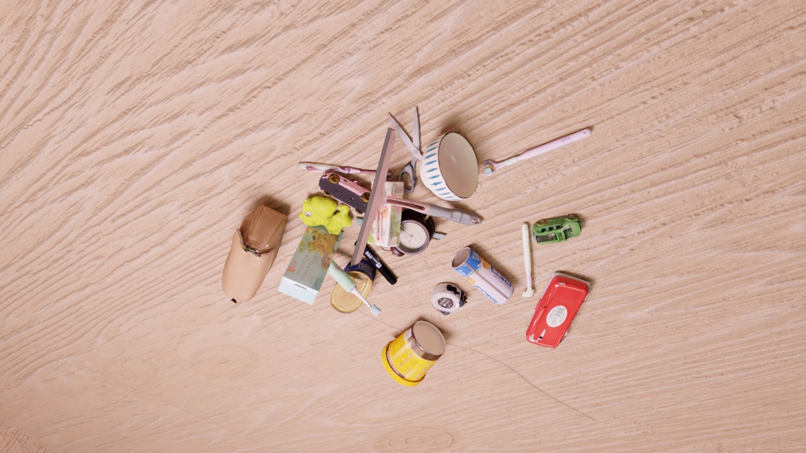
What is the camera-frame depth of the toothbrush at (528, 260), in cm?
114.7
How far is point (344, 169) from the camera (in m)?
1.09
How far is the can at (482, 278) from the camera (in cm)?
117.1
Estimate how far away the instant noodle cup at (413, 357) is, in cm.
132.6
